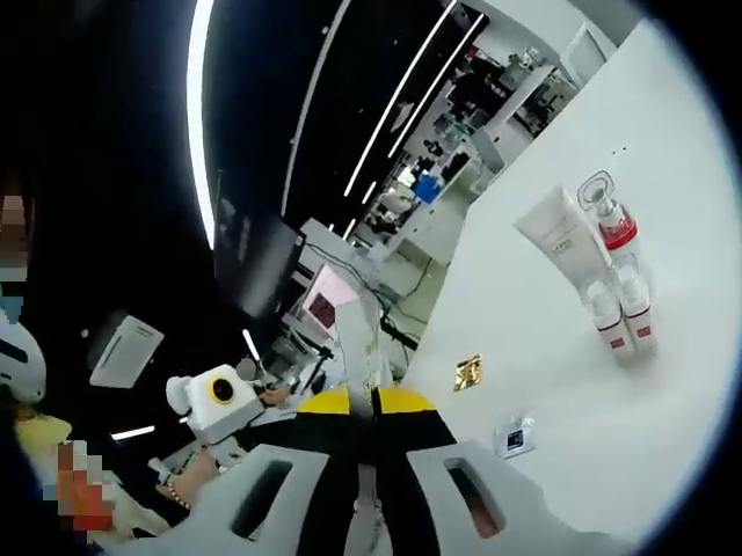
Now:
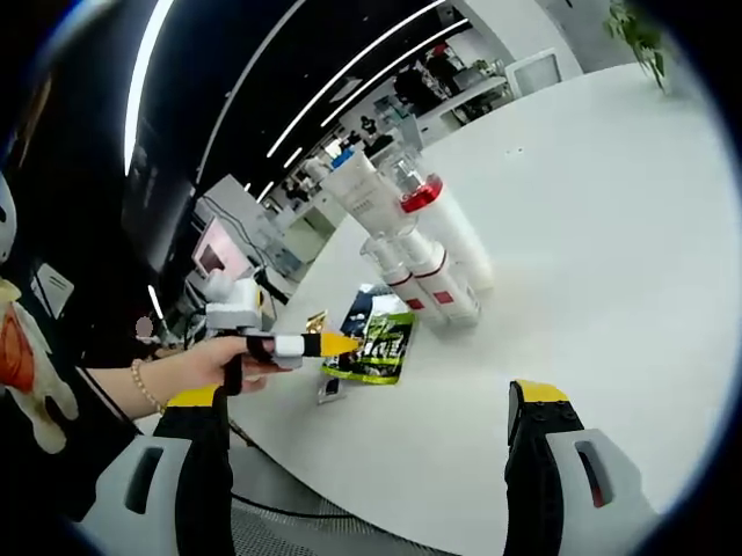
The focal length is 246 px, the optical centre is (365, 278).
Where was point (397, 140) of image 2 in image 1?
[471, 158]
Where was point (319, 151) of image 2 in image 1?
[392, 181]
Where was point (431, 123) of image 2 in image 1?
[500, 131]
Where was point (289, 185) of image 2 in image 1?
[372, 220]
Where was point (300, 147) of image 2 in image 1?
[374, 181]
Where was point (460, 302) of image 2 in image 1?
[654, 334]
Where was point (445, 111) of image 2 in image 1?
[510, 116]
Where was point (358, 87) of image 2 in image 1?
[412, 111]
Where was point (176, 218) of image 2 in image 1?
[280, 268]
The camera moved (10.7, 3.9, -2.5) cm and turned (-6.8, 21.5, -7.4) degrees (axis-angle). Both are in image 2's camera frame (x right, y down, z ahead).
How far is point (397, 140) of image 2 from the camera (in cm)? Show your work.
In image 1: (471, 158)
Lens distortion: too large to triangulate
Estimated depth ≈ 224.1 cm
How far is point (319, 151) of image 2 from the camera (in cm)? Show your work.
In image 1: (392, 181)
Lens distortion: too large to triangulate
Estimated depth ≈ 510.4 cm
